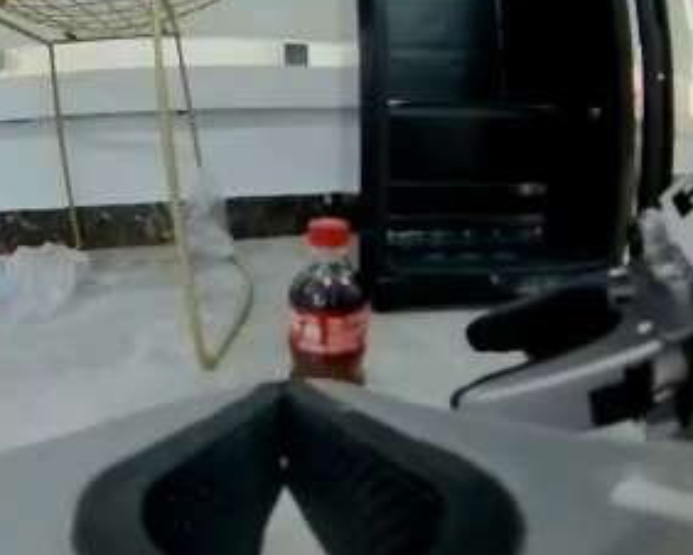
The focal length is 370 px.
[INFO] the spot at pixel <195, 67> camera depth: 62.3 cm
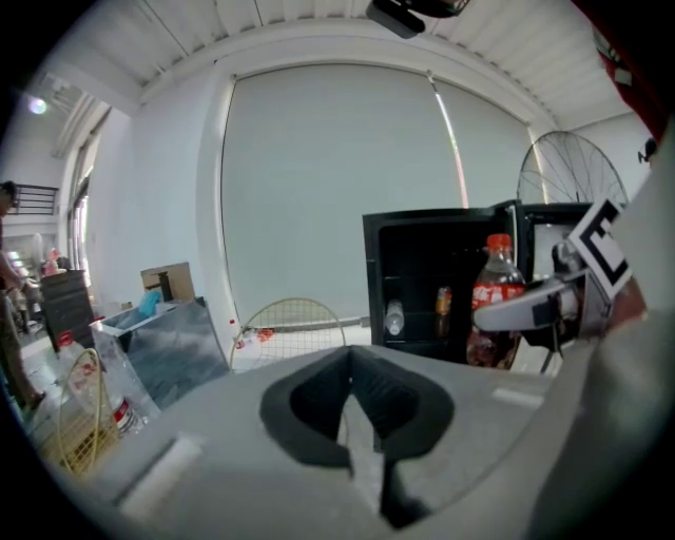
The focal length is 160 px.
[INFO] the spot at pixel <235, 289> camera depth: 101.2 cm
